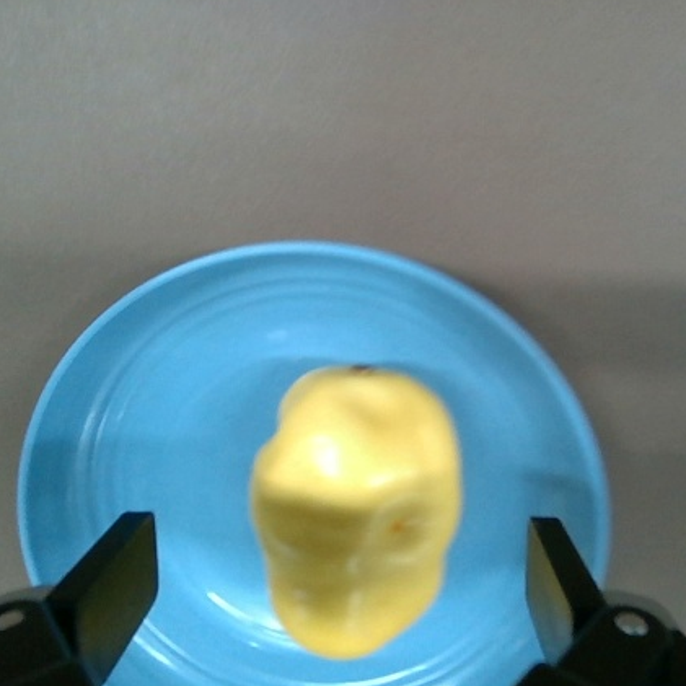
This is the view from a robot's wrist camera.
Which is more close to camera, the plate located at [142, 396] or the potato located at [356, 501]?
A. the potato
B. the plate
A.

